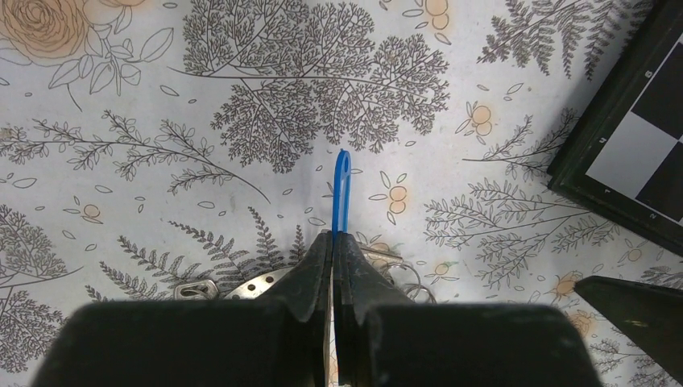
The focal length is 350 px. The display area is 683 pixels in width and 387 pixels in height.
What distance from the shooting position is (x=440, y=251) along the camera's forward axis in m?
0.209

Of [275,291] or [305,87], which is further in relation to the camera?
[305,87]

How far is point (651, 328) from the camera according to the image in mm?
169

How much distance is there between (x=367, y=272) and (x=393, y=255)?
0.114 meters

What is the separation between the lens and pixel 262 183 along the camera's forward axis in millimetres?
184

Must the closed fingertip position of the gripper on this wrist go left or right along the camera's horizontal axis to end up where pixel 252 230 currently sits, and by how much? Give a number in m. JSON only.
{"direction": "left", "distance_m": 0.048}

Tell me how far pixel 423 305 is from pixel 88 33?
0.192 meters

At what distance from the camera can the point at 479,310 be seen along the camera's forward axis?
3.3 cm

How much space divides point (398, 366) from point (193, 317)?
0.063 ft

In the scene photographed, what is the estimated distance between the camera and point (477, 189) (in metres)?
0.199

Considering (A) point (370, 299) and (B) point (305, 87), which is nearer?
(A) point (370, 299)

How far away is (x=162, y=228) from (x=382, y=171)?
124mm

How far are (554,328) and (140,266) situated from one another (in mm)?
210

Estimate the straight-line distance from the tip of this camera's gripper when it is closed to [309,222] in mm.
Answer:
48

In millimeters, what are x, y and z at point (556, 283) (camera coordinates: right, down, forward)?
(141, 57, 226)

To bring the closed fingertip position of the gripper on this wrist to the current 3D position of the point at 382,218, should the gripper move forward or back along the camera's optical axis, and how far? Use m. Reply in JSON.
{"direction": "forward", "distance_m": 0.049}

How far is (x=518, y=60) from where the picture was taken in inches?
7.00

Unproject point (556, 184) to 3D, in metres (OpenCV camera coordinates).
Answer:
(0.111, -0.007, 0.178)

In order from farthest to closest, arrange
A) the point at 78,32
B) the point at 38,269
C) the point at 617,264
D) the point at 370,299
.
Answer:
the point at 617,264 → the point at 38,269 → the point at 78,32 → the point at 370,299

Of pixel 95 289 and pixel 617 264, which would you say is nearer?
pixel 95 289

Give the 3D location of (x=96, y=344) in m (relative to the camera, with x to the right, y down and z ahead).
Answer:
(-0.022, 0.013, 0.031)

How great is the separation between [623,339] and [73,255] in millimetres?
364

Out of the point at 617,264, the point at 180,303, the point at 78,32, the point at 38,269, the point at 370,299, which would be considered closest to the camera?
the point at 180,303

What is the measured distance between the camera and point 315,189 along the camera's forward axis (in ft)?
0.619

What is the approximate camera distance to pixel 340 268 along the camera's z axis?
10.0cm

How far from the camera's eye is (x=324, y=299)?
0.257ft

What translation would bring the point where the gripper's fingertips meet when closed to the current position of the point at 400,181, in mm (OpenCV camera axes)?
(34, -27, 43)
